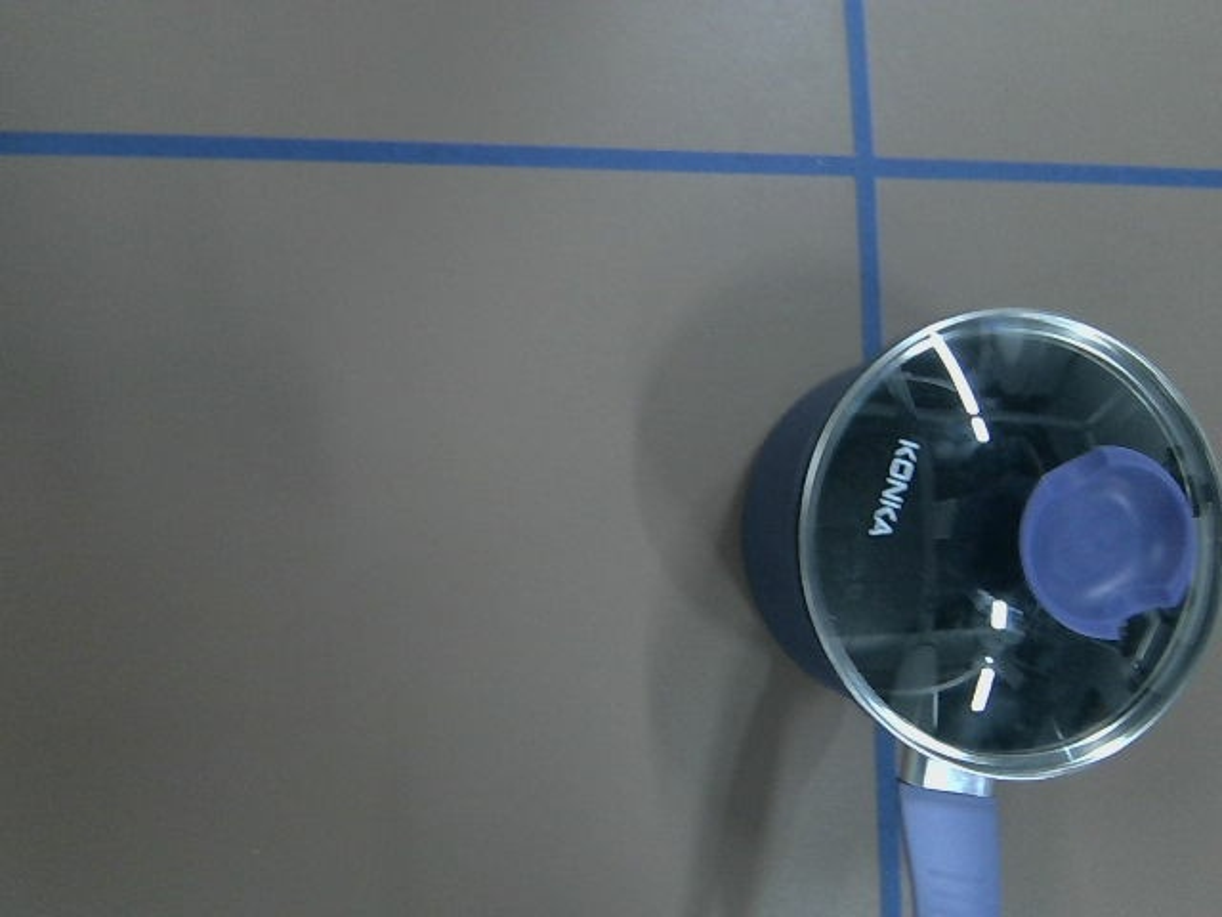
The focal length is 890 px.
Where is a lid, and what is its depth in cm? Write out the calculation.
Position in the image: (978, 616)
Opposite edges: (1009, 310), (1009, 776)
Size in pixels = 776 − 310 = 466 px
True size ≈ 17.4 cm
Distance = focal length × true size ÷ size in pixels = 890 × 17.4 ÷ 466 = 33.2 cm
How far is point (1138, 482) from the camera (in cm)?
28.9
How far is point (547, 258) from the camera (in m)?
0.40
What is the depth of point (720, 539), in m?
0.40
